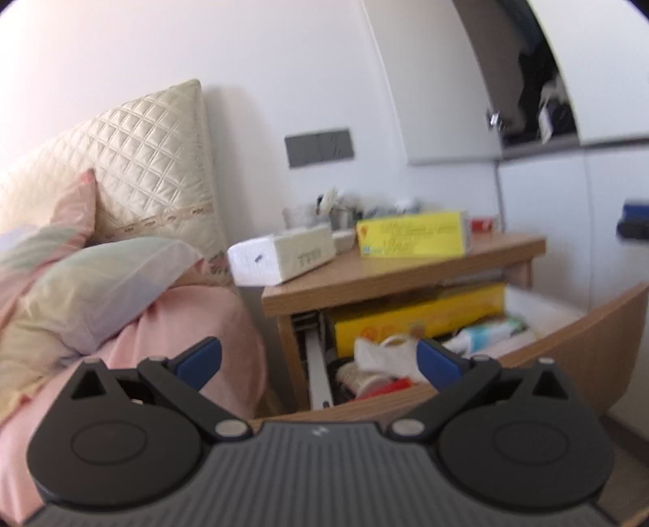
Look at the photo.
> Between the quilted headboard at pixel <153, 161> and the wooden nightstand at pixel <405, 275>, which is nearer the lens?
wooden nightstand
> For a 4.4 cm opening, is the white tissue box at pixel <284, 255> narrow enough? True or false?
False.
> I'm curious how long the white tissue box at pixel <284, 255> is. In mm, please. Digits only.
155
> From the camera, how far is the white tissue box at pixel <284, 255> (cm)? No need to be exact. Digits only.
36
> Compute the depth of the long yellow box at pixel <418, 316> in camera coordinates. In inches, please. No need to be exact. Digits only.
14
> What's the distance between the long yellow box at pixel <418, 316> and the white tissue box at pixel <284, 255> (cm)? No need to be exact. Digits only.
18
